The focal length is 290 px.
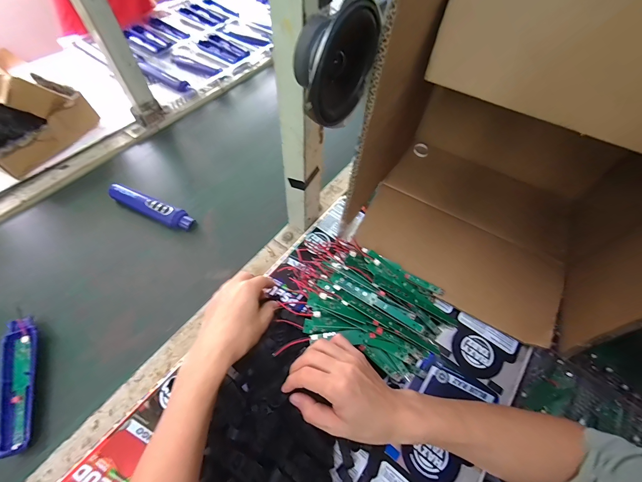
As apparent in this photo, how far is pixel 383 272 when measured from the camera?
0.428m

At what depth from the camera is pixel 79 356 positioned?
0.420 m

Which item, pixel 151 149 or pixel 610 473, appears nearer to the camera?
pixel 610 473

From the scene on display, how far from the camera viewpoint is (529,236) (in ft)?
2.362

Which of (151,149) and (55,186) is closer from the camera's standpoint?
(55,186)

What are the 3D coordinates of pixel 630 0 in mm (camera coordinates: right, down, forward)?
(235, -182, 222)

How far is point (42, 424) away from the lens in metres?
0.372

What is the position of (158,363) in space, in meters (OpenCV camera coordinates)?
(-0.226, 0.169, 0.405)

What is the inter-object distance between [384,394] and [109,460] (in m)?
0.324

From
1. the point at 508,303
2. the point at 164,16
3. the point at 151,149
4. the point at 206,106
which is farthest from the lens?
the point at 164,16

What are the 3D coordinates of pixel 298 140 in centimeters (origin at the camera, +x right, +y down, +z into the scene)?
(-2.7, -12.2, 35.7)

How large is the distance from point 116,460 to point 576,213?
851 millimetres

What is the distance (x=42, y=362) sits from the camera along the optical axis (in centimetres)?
39.8

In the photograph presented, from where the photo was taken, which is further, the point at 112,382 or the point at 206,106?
the point at 206,106

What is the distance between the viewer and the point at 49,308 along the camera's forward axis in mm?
428

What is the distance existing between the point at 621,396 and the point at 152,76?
1.363m

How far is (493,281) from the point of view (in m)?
0.549

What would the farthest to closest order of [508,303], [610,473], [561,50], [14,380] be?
1. [508,303]
2. [14,380]
3. [561,50]
4. [610,473]

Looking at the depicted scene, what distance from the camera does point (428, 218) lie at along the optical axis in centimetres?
56.4

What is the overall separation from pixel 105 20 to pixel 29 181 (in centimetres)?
33.4

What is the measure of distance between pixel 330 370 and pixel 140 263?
370mm

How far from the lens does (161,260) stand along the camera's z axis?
497 millimetres

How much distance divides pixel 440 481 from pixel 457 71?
45.6cm
